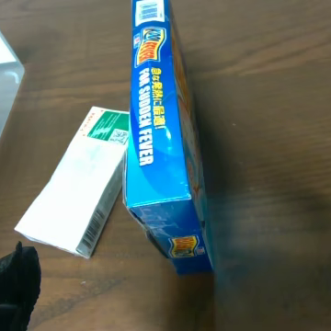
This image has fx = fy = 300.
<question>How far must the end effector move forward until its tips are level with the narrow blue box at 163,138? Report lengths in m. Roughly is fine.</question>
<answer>0.05</answer>
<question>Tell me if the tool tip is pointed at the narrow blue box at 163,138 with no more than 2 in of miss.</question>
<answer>Yes.</answer>
